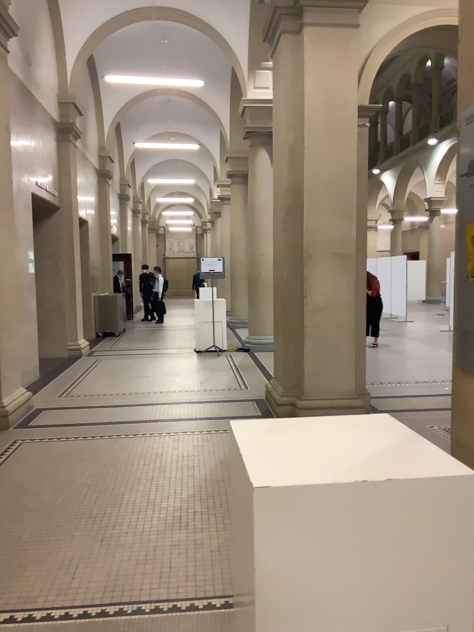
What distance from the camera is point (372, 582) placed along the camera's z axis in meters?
1.37

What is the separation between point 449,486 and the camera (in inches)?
53.9

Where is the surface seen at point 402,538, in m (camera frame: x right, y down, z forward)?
(0.43, 0.60, 1.37)

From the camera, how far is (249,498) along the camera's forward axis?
1.51 meters

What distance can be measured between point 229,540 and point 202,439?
9.98 feet

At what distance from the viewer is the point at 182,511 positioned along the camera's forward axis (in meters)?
3.32

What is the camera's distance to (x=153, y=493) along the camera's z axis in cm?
357

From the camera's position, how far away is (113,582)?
8.46 feet

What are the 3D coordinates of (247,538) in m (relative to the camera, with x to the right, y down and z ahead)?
(0.03, 0.70, 1.60)

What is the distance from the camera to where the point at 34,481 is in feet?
12.5

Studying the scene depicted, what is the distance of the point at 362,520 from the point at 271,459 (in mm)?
292

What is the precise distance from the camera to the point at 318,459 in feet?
4.87

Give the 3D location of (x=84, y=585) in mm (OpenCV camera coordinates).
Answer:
(-743, 1349, 2561)

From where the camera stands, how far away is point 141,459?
13.8 ft
